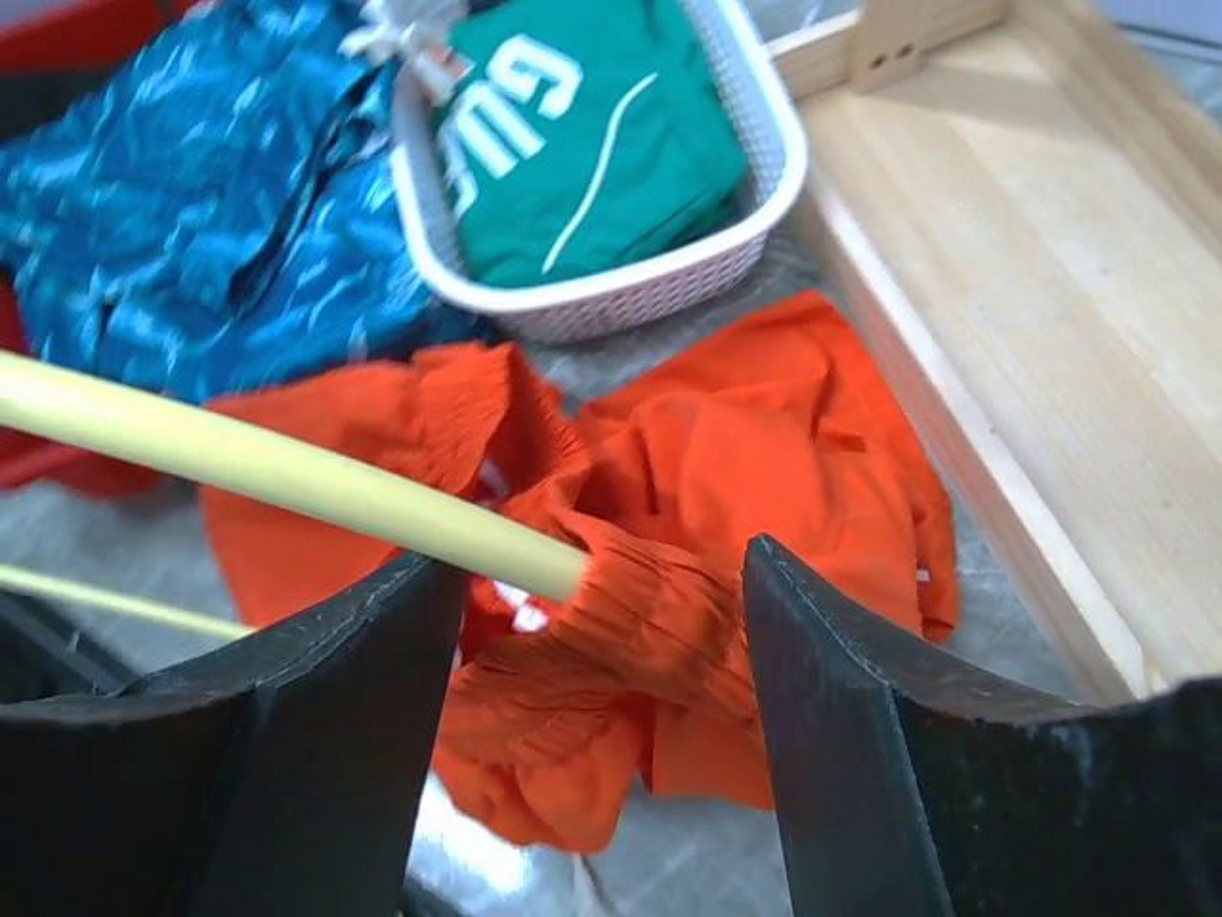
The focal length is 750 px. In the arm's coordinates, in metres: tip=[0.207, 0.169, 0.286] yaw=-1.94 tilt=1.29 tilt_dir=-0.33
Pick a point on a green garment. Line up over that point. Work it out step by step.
Green garment: at (592, 151)
Where the gripper would land: (599, 548)
Error right in the image ≈ -0.054 m
Error up in the image ≈ 0.336 m
Image right, in the arm's axes = (cos(yaw), sin(yaw)) = (cos(-1.94), sin(-1.94)) = (-0.361, -0.933)
Image up, in the arm's axes = (-sin(yaw), cos(yaw)) = (0.933, -0.361)
Move = error right × image right + error up × image up = -0.054 × (-0.361, -0.933) + 0.336 × (0.933, -0.361) = (0.333, -0.071) m
Target = tip + move = (0.207, 0.169) + (0.333, -0.071) = (0.540, 0.098) m
Distance to move = √(0.333² + (-0.071)²) = 0.340 m
Lined up to begin with (within 0.02 m)? 0.340 ≥ 0.02, so no
